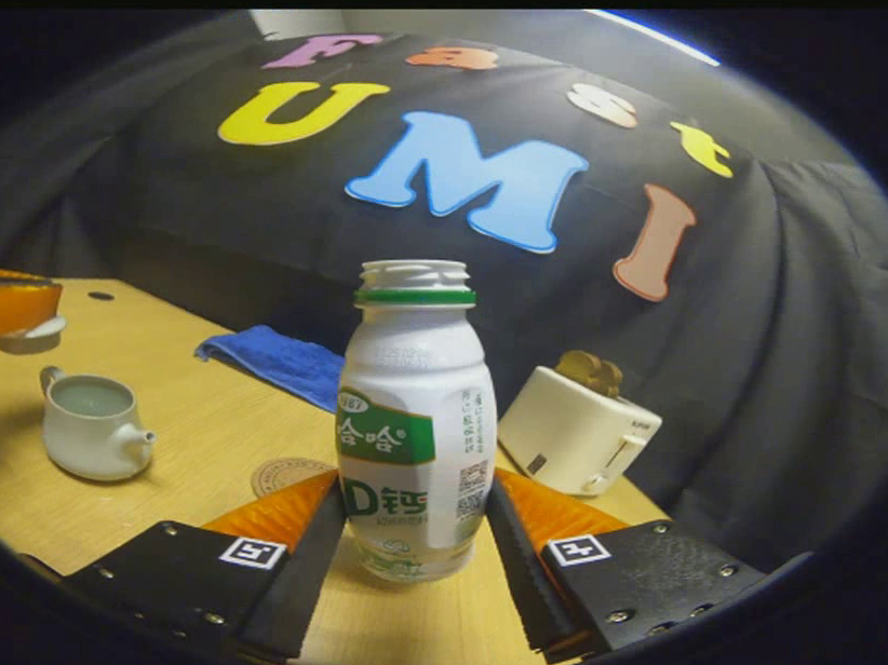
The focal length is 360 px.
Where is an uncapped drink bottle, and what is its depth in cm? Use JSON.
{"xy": [416, 428], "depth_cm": 10.4}
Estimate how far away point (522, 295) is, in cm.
54.0
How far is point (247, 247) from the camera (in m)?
0.58
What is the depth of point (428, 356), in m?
0.10
